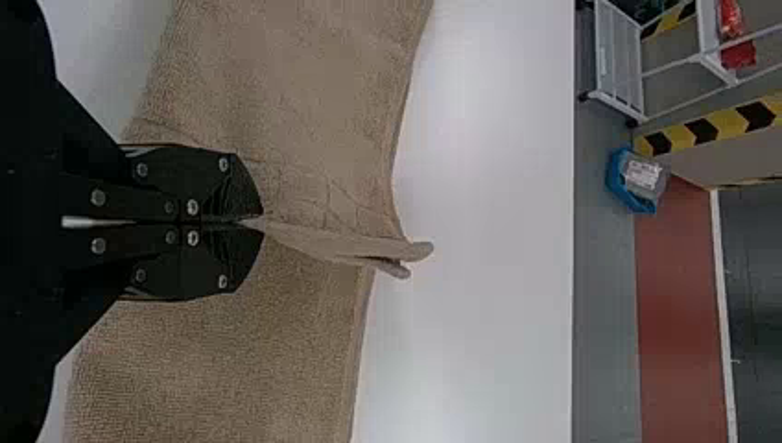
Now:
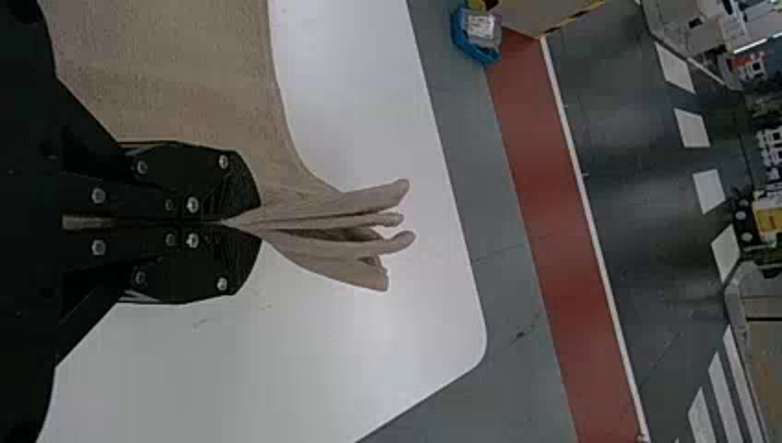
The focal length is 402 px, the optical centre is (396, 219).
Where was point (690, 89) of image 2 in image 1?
out of view
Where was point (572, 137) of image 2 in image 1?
[728, 311]
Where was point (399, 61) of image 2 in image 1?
[546, 362]
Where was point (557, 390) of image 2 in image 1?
out of view
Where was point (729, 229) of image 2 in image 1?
out of view
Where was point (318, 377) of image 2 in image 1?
out of view
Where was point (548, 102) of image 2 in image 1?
[705, 264]
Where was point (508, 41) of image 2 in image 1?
[671, 188]
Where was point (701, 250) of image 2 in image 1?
out of view
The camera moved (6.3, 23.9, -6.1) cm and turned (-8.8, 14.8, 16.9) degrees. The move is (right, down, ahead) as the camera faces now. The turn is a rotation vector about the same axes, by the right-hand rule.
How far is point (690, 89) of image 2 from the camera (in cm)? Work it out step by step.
Match in image 1: out of view, so can't triangulate
Depth ~ 676.1 cm
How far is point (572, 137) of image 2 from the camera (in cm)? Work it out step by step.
Match in image 1: (728, 311)
Lens distortion: small
Without the rotation = (728, 311) rotated by (8.8, -14.8, -16.9) degrees = (583, 169)
Parallax in y = 169 - 137 = 32 px
Pixels from centre = 169 - 219 = -50 px
Depth = (focal length * move down - pixels from centre * move ahead) / parallax = (402 * 23.9 - (-50) * (-6.1)) / 32 = (9607.8 - 305) / 32 = 9302.8 / 32 = 290.7 cm
